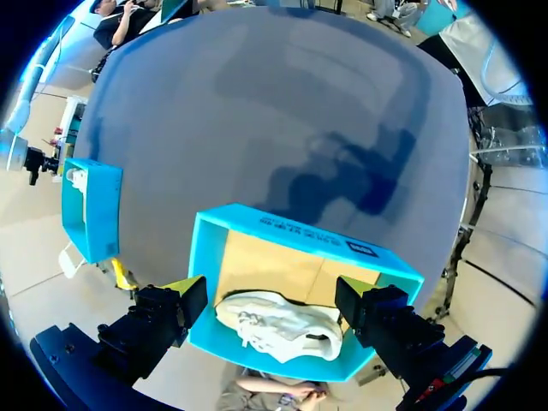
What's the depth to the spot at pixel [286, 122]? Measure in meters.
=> 0.340 meters
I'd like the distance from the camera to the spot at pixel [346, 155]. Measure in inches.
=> 13.0 inches
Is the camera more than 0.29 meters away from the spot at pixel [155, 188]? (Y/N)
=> Y
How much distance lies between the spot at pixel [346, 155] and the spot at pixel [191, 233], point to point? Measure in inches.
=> 15.2 inches
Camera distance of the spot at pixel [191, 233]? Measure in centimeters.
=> 40.0 centimeters
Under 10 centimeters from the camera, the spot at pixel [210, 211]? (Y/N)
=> N
